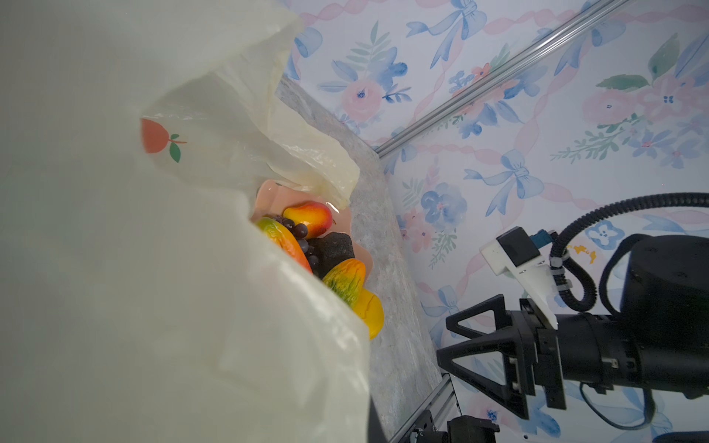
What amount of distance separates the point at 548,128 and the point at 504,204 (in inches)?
8.57

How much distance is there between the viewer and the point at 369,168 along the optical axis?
0.797 metres

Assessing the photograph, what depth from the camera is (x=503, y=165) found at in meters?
0.727

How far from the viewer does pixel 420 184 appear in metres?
0.869

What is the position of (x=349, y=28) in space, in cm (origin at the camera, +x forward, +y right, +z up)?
(55.3, 0.2, 41.6)

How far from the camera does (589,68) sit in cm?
64.1

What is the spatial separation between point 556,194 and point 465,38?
0.445 metres

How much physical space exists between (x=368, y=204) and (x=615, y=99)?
2.110 ft

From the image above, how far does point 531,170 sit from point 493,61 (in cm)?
31.9

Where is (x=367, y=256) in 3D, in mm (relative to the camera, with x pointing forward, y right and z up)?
(453, 33, -50)

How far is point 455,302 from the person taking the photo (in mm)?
745

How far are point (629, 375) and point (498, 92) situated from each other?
2.562ft

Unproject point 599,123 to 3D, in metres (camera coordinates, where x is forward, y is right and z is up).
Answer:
(0.613, 0.622, 0.241)

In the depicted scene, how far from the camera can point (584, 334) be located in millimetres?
226

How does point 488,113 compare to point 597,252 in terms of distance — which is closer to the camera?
point 597,252

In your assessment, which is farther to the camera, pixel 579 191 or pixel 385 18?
pixel 579 191

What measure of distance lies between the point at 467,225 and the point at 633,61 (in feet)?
1.675

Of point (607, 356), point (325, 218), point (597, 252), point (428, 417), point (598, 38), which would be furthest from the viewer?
point (598, 38)

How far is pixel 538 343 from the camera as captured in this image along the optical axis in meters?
0.218

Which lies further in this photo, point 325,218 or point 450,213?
point 450,213

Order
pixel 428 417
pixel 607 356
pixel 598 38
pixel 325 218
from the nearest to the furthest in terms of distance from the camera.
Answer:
pixel 607 356 → pixel 325 218 → pixel 428 417 → pixel 598 38

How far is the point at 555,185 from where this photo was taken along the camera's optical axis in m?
0.646

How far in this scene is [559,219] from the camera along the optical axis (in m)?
0.630
